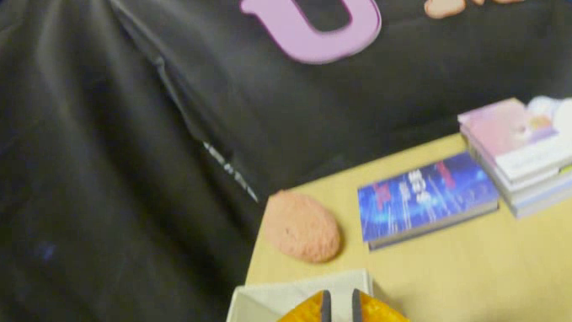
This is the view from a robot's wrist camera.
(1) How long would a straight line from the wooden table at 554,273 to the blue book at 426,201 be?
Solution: About 283 millimetres.
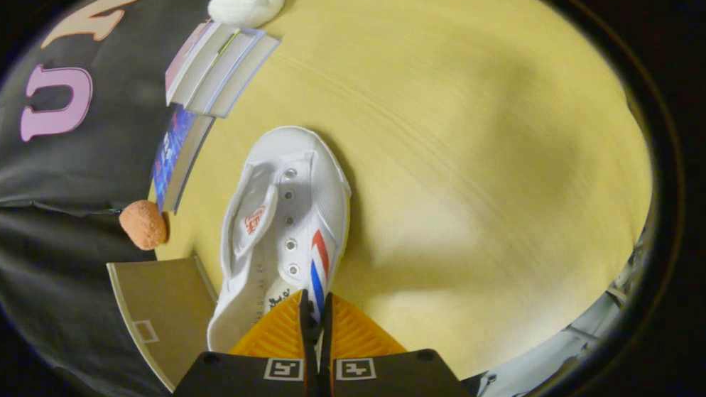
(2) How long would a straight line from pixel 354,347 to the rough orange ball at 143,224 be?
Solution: About 567 millimetres.
